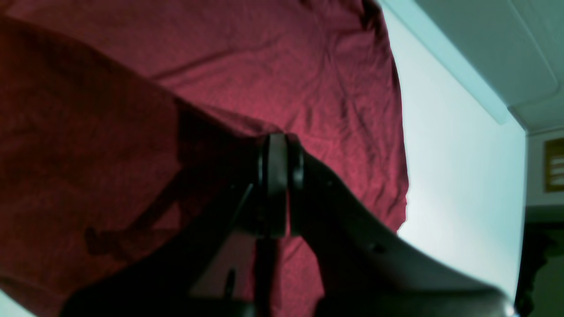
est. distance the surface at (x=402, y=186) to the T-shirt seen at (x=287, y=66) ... 20.1 centimetres
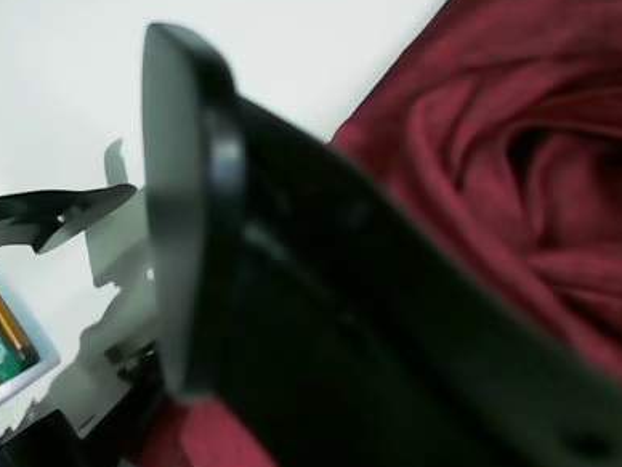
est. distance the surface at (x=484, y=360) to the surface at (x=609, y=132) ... 21.7 centimetres
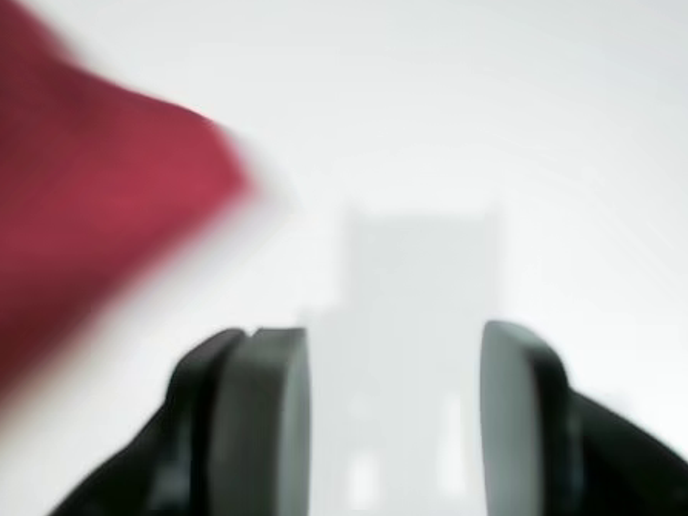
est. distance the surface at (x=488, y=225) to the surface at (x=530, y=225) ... 0.9 centimetres
